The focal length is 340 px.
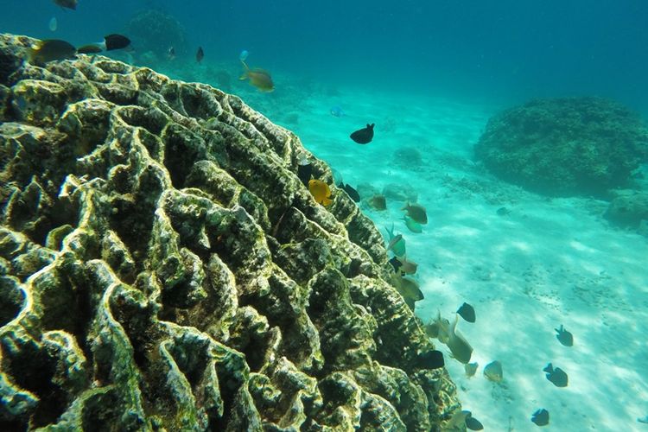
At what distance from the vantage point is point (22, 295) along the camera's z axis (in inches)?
63.4

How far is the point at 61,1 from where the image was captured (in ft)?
21.0

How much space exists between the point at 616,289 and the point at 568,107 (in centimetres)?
1318

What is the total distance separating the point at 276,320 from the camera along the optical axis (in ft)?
7.58

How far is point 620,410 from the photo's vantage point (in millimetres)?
7340

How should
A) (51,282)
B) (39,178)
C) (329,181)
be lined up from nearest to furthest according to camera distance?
1. (51,282)
2. (39,178)
3. (329,181)

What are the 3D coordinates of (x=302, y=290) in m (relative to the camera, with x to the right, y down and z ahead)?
(-0.16, 0.56, 2.54)

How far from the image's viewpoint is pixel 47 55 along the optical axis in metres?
3.59

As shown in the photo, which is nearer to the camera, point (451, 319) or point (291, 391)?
point (291, 391)

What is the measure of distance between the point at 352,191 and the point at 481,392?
546cm

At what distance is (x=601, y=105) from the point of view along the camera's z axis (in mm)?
19828

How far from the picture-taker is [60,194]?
219cm

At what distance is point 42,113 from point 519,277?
40.2ft

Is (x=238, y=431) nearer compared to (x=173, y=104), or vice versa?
(x=238, y=431)

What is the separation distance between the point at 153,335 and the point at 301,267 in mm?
1243

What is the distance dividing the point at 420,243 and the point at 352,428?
32.4 feet

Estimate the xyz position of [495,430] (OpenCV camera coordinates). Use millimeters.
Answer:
(3310, 4144, 6523)

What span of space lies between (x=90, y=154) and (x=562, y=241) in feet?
52.6

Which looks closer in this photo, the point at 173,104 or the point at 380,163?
the point at 173,104

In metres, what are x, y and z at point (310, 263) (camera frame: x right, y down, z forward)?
(-0.11, 0.37, 2.66)

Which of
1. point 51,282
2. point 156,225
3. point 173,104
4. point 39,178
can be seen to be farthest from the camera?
point 173,104

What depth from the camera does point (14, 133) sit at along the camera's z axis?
2.45m

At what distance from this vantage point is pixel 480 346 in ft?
26.6
